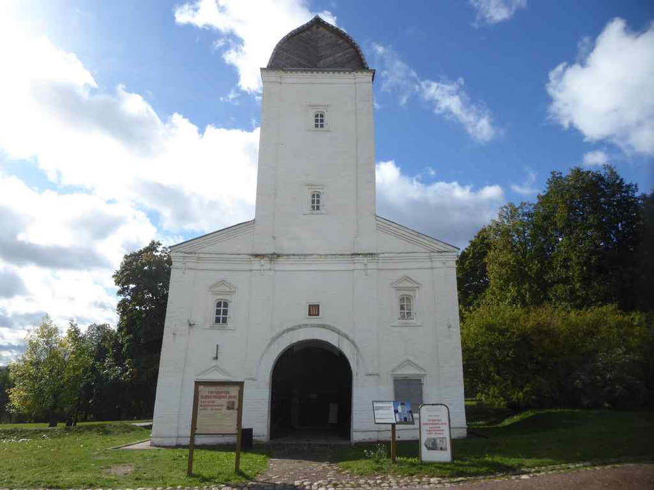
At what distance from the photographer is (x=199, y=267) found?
19.4m

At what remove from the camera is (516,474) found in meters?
11.0

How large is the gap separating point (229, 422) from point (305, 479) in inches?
102

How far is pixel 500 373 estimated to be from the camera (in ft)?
68.4

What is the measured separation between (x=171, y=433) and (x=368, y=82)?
56.3 feet

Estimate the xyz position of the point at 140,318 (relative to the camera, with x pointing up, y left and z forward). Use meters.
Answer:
(-4.99, 12.65, 32.28)

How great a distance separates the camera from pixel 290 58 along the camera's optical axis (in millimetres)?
23344

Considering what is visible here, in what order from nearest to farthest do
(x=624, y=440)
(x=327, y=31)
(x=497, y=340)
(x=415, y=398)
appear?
1. (x=624, y=440)
2. (x=415, y=398)
3. (x=497, y=340)
4. (x=327, y=31)

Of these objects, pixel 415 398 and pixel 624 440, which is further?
pixel 415 398

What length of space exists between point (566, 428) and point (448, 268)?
23.0 feet

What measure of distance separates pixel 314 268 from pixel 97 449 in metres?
9.85

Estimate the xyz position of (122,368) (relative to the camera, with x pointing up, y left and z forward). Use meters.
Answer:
(-8.75, 14.50, 33.72)

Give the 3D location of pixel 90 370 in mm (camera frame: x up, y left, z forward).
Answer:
(-9049, 17045, 34312)

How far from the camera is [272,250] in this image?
19484 millimetres

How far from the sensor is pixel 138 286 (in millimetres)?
33000

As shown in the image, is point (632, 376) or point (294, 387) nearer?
point (632, 376)

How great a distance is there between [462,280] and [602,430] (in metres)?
25.0

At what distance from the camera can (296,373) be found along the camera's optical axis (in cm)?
2336

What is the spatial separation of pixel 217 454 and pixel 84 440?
296 inches

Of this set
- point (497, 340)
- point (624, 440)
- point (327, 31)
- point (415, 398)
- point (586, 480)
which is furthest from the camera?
point (327, 31)

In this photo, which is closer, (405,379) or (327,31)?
(405,379)

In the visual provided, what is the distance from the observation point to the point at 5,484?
10523mm

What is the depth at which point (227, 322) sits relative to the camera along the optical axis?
61.1 feet
